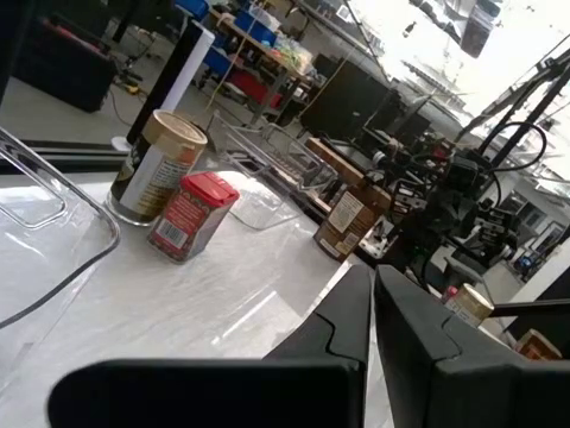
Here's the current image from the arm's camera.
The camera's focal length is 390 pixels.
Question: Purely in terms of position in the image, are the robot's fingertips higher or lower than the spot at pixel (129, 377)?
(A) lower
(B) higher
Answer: (B) higher

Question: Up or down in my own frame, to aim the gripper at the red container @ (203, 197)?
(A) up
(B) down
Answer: (B) down

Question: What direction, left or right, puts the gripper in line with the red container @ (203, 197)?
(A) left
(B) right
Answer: (A) left

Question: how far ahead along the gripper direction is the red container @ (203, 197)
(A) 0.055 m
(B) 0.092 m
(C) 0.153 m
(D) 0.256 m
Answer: (D) 0.256 m

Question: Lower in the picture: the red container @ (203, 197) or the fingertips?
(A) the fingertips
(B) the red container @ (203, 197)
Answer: (A) the fingertips

